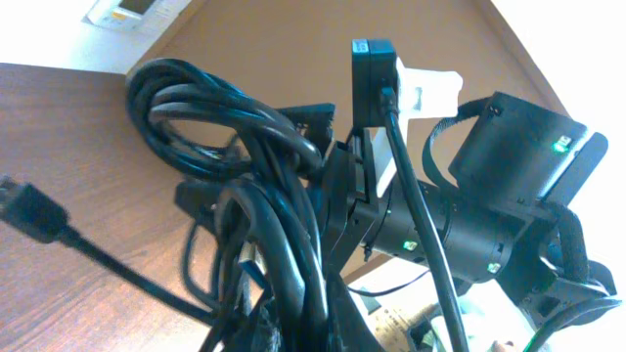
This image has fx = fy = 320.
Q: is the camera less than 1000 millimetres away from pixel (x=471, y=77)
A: Yep
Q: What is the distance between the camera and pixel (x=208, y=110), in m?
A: About 0.110 metres
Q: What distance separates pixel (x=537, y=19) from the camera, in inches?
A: About 27.2 inches
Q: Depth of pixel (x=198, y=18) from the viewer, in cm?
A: About 82.2 centimetres
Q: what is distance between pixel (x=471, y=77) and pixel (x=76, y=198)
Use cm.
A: About 83.8 centimetres
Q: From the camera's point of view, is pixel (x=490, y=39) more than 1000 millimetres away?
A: Nope
